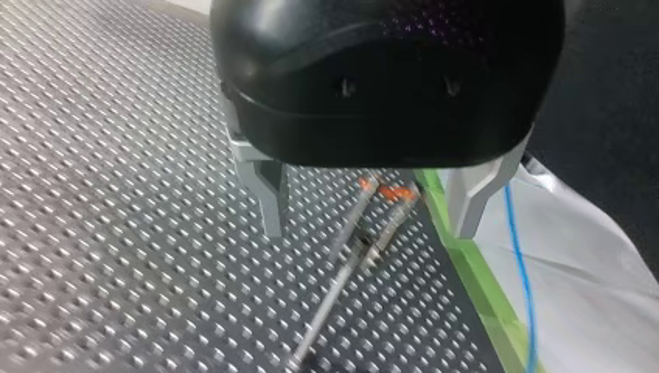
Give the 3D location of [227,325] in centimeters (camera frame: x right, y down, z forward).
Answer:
(-7.8, 9.0, 34.4)

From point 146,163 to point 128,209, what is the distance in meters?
0.066

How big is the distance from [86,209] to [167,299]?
4.17 inches

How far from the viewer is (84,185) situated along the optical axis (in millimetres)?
398

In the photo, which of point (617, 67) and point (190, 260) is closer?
point (190, 260)

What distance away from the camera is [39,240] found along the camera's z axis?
1.111 feet

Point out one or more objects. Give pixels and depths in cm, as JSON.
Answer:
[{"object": "white sheet", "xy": [574, 263], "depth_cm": 63.4}]

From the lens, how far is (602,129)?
80.5 centimetres

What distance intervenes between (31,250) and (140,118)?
0.203m

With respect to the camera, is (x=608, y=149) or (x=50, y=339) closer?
(x=50, y=339)

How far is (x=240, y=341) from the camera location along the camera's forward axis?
33.8cm

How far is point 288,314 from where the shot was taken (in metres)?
0.373

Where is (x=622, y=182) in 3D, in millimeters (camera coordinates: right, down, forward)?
(482, -31, 795)

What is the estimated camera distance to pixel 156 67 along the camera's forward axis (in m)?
0.590

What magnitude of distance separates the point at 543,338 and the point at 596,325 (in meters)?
0.107

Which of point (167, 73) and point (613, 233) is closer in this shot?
point (167, 73)

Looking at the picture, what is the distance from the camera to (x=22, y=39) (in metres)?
0.523

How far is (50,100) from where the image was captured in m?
0.463
